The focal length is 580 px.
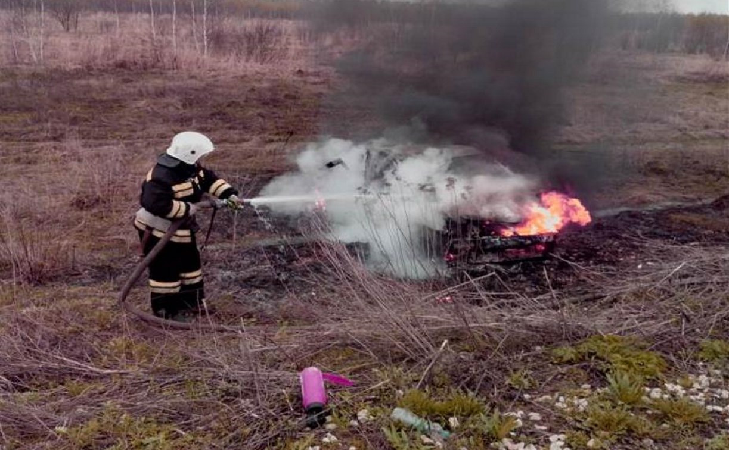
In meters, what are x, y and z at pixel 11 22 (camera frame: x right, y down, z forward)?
(-11.42, -6.54, 18.67)

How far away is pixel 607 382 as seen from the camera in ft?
12.6

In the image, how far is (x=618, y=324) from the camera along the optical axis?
445cm

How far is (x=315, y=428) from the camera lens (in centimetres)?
340

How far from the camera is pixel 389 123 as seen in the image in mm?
11391

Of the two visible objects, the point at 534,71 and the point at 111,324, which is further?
the point at 534,71

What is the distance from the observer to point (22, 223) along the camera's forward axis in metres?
7.54

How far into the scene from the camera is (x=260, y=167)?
1059 cm

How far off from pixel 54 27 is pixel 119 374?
73.3 ft

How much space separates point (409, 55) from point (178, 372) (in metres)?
8.57

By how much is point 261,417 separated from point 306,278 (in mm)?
3052

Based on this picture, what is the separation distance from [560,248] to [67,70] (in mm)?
14798

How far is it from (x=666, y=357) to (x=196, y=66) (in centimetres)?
1608

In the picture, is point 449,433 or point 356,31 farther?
point 356,31

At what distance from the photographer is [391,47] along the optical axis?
11.3m

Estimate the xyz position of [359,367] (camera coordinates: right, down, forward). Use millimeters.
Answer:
(-38, 1002, 4055)

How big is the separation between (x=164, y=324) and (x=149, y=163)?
6.05m

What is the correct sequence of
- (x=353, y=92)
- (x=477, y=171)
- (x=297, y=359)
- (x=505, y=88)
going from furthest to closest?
(x=353, y=92) > (x=505, y=88) > (x=477, y=171) > (x=297, y=359)

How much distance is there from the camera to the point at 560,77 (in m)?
10.5

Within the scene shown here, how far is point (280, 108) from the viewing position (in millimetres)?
14875

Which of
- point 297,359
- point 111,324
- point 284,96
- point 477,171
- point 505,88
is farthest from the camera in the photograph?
point 284,96

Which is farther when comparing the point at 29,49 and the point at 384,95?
the point at 29,49

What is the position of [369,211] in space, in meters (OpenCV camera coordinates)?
(0.06, -0.16, 6.79)
